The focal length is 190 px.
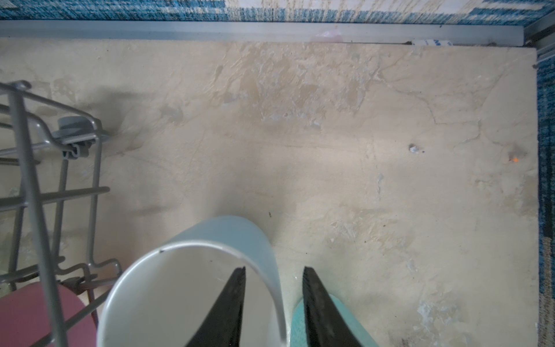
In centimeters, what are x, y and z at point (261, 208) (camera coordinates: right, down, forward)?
(-1.3, 3.4, 19.0)

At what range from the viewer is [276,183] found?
0.19 m

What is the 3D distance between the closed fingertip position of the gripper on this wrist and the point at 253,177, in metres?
0.11

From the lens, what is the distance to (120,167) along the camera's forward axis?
0.19 meters

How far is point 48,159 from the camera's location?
0.18 meters

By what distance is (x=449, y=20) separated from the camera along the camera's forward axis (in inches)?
8.48

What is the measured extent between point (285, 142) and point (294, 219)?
71 mm

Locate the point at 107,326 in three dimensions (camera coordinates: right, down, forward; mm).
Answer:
(-72, 63, 84)

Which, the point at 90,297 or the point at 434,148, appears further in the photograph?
the point at 434,148

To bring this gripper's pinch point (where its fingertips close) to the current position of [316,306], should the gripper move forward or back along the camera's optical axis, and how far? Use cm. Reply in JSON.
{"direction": "back", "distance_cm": 2.4}

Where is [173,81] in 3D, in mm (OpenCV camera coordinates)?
(-99, -82, 190)

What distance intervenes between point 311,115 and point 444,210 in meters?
0.16

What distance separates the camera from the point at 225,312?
6.7 centimetres

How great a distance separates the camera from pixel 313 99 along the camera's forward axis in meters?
0.19

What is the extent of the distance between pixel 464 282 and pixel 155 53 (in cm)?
37.3

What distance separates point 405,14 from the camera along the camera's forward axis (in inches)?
8.14

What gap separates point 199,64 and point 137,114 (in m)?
0.08

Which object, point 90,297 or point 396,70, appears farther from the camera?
point 396,70

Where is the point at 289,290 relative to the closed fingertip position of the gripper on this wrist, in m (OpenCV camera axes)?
(0.015, 0.058, 0.096)

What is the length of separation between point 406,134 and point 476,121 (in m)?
0.07

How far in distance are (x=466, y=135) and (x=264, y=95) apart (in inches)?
8.21

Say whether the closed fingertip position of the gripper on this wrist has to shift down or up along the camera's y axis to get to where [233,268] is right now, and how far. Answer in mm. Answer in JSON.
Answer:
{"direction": "down", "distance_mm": 37}

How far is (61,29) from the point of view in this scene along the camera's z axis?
20.2 cm

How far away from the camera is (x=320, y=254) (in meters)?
0.19
